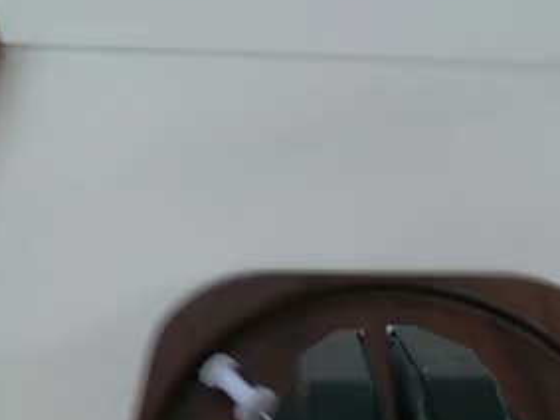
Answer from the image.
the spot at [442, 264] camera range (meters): 0.18
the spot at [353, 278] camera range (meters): 0.16
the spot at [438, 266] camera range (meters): 0.18
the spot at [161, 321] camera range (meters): 0.17
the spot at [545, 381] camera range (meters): 0.14
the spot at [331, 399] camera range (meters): 0.07
